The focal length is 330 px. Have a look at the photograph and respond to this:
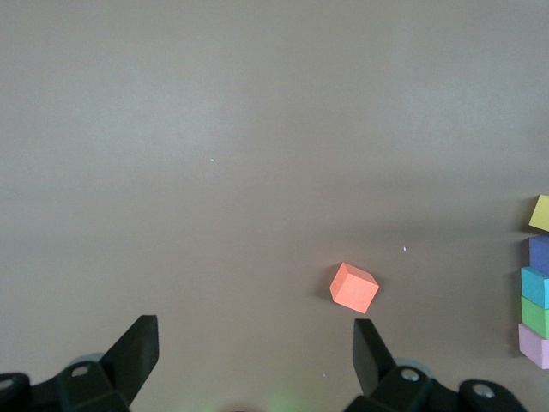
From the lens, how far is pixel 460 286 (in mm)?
652

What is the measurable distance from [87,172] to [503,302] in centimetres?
85.0

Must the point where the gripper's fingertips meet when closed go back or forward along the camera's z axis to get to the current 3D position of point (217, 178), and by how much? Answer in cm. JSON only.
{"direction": "forward", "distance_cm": 45.5}

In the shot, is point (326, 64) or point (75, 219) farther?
point (75, 219)

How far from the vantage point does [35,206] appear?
63.5 cm

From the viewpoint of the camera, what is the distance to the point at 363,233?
635 millimetres

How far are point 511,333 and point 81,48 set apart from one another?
0.983 m

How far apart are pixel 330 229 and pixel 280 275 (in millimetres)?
135

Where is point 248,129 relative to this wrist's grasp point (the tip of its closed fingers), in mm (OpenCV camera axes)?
(-42, -208, 436)

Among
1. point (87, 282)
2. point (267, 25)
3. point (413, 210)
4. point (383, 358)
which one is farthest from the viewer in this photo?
point (87, 282)

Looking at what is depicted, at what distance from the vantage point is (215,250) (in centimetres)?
64.7

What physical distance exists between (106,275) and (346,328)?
0.495m

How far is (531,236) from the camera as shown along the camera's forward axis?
2.068ft

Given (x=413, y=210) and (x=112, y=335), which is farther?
(x=112, y=335)

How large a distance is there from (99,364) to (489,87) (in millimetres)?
691

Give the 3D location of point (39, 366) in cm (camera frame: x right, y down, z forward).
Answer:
(-50.9, 33.6, 70.5)

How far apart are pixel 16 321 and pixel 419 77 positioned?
92.2cm

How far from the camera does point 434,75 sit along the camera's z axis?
576 millimetres

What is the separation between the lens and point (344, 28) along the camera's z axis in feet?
1.851

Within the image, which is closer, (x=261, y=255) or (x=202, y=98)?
(x=202, y=98)

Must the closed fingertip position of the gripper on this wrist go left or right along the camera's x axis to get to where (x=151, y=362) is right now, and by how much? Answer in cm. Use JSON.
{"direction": "left", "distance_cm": 4.4}

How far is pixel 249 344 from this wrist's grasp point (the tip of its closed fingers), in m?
0.567

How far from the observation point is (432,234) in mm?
633

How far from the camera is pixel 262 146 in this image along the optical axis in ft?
1.989

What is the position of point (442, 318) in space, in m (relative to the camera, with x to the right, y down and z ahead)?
(0.333, 0.220, 0.666)

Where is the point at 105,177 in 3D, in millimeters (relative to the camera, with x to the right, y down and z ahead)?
(-324, -61, 622)

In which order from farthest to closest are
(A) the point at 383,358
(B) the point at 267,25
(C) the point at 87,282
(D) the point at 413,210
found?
(C) the point at 87,282
(D) the point at 413,210
(B) the point at 267,25
(A) the point at 383,358
